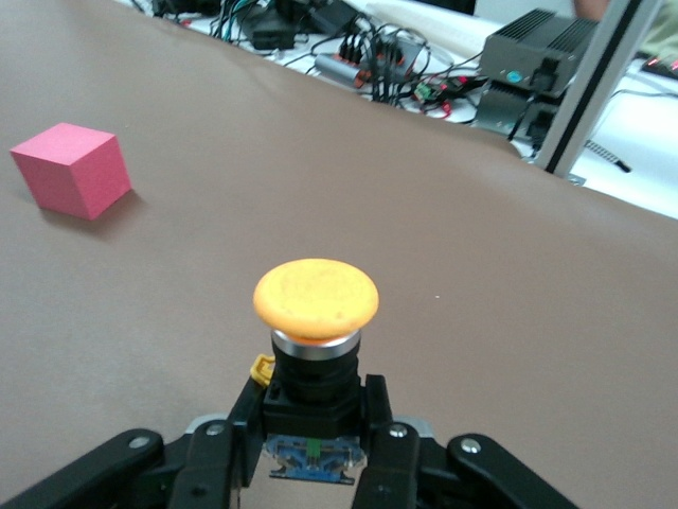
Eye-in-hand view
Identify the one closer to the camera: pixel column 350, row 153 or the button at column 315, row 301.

The button at column 315, row 301, it seems.

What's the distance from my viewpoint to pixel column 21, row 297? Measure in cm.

Pixel column 21, row 297 sits about 30.8 centimetres away.

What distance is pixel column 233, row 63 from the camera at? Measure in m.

Roughly 0.695 metres from the viewpoint.

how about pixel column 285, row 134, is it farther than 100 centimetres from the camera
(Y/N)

N.

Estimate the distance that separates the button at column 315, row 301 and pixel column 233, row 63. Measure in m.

Just about 0.693 metres.

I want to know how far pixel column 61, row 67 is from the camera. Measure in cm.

That's 61.8 centimetres.

